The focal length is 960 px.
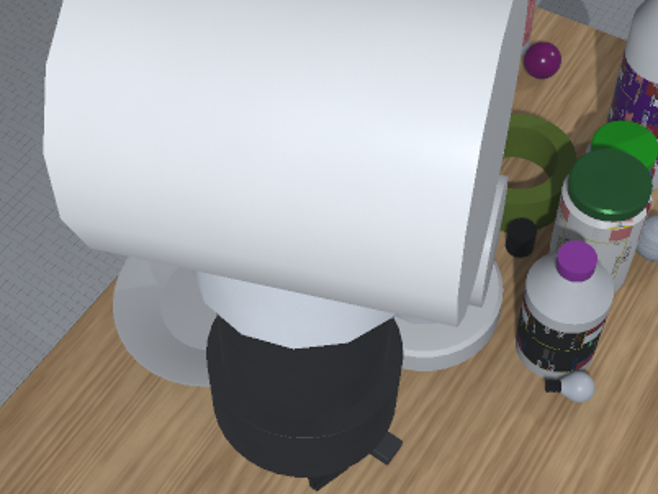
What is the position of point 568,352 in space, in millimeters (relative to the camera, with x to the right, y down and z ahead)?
(198, 87, 802)

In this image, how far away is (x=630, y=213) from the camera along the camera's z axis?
0.775 metres

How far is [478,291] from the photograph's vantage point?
0.749 metres

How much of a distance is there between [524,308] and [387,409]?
1.386ft

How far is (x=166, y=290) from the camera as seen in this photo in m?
0.920

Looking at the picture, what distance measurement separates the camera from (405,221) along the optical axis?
243 millimetres

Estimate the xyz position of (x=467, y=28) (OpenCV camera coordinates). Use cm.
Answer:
(3.4, -5.4, 23.9)

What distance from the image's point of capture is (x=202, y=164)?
0.253 meters

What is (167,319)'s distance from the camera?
35.53 inches

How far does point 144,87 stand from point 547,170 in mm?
762

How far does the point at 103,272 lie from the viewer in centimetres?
187.9

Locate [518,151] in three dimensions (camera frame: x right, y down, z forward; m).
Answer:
(0.191, -0.097, 0.974)

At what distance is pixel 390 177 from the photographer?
0.241 m

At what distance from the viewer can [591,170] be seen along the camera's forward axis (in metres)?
0.795
